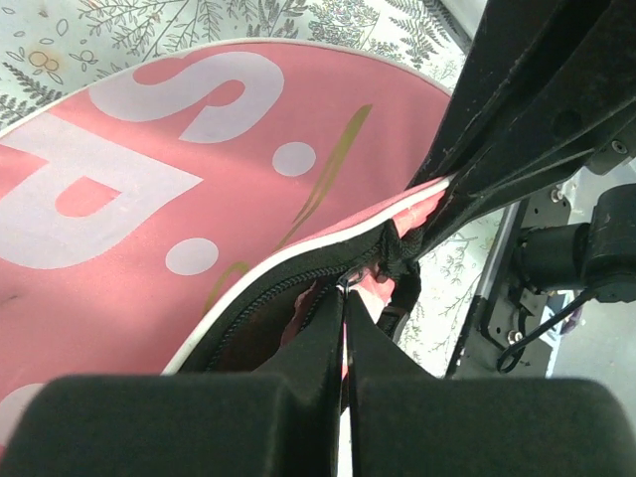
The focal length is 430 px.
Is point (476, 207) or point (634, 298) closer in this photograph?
point (476, 207)

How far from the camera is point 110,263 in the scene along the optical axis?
0.173 metres

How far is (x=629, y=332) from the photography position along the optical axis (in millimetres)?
514

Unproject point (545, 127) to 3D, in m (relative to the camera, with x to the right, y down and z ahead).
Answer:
(0.064, -0.031, 0.115)

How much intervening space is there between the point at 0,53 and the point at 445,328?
35.7cm

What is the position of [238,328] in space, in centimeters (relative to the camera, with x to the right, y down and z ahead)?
(-2.2, 2.5, 12.0)

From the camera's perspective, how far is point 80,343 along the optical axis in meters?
0.154

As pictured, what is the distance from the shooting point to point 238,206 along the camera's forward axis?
0.622 ft

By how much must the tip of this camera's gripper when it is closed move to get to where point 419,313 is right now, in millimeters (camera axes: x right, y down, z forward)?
(77, 43, 207)

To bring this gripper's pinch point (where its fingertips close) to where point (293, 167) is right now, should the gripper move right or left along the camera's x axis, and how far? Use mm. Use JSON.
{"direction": "left", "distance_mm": 21}

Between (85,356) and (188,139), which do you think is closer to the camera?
(85,356)

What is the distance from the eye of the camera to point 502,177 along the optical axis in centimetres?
12.9

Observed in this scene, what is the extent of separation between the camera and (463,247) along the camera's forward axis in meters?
0.390

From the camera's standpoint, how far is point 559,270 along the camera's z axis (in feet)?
1.224

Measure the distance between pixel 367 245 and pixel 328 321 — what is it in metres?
0.033

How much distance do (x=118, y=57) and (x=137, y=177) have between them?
0.113 metres

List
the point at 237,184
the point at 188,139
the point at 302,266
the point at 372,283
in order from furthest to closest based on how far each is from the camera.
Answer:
the point at 188,139 → the point at 237,184 → the point at 372,283 → the point at 302,266

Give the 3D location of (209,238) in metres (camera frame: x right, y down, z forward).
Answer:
(-0.044, 0.000, 0.178)

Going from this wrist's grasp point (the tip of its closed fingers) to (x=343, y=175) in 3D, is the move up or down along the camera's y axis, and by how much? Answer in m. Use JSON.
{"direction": "up", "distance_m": 0.049}

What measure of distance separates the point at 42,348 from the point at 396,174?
0.149 metres

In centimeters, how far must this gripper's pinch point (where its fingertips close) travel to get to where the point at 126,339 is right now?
7.7

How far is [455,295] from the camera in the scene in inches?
14.87

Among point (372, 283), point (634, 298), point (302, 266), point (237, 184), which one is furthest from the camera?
point (634, 298)

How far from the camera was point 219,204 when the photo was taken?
0.191m

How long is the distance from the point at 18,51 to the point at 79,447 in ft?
0.933

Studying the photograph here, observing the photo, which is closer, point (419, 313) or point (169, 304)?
point (169, 304)

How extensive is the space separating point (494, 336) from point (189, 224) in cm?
31.0
